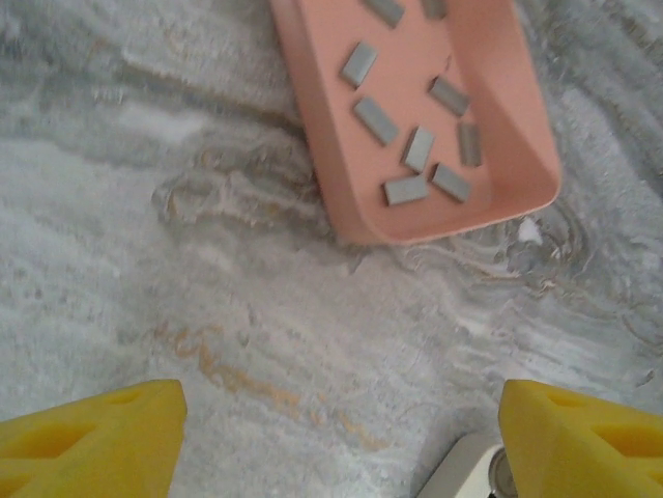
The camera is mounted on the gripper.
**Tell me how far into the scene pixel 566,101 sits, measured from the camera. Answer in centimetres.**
The camera is 30.3 centimetres from pixel 566,101.

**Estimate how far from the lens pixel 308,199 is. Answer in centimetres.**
It's roughly 20.6 centimetres from the lens.

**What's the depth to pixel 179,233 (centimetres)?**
It's roughly 17.9 centimetres from the lens.

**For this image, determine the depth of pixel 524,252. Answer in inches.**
Close to 10.3 inches.

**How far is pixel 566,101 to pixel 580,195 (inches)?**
The distance is about 2.9 inches.

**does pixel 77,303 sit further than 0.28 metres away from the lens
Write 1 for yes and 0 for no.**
0

